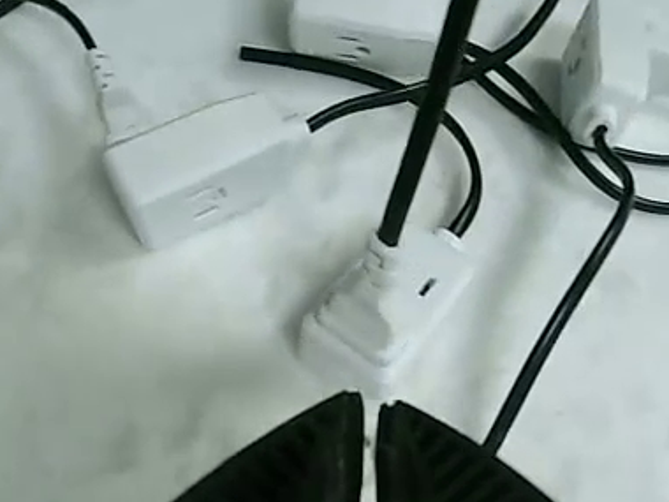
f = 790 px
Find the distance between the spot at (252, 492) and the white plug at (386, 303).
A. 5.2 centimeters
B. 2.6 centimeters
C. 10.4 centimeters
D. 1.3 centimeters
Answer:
C. 10.4 centimeters
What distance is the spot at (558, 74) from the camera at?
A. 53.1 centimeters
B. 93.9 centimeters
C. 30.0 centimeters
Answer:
C. 30.0 centimeters
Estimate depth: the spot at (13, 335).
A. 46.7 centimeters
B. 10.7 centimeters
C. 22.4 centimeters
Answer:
C. 22.4 centimeters
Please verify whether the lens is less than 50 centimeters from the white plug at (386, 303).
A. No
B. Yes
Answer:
B. Yes
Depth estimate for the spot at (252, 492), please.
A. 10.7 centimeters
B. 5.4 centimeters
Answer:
A. 10.7 centimeters
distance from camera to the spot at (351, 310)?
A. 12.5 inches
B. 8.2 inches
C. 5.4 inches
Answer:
B. 8.2 inches
